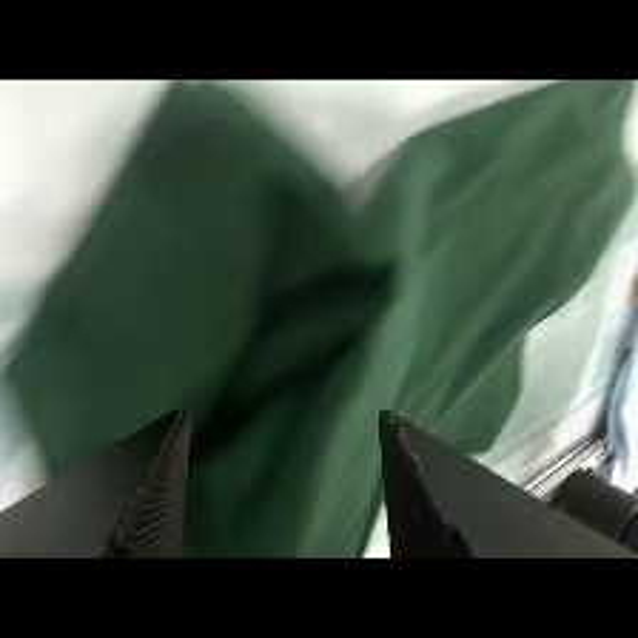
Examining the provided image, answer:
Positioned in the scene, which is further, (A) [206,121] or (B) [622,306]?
(B) [622,306]

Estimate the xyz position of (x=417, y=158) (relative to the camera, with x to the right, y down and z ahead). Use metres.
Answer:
(0.066, -0.095, 0.378)

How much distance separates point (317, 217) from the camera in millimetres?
339

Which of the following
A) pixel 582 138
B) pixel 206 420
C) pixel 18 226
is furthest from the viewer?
pixel 582 138

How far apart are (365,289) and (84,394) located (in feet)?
0.567

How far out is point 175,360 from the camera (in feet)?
1.005

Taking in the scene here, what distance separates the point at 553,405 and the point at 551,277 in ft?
0.510

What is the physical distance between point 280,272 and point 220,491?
4.71 inches

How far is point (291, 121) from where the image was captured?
0.306 metres

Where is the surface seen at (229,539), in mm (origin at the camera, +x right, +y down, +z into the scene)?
(-37, 115, 376)

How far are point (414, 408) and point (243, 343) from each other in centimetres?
18.1

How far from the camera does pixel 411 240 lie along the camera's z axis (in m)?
0.402

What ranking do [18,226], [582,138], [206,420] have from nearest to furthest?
[18,226] → [206,420] → [582,138]

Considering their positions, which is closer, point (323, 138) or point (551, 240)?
point (323, 138)

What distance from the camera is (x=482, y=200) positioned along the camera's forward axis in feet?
1.447

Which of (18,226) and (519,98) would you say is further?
(519,98)

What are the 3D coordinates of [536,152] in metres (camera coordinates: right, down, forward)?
(0.163, -0.121, 0.466)

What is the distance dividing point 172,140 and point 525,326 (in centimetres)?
37.2

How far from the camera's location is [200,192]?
28.4cm

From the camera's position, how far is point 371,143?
1.145ft

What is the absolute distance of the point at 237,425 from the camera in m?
0.350

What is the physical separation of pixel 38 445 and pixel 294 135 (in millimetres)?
173

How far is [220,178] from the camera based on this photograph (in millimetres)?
289
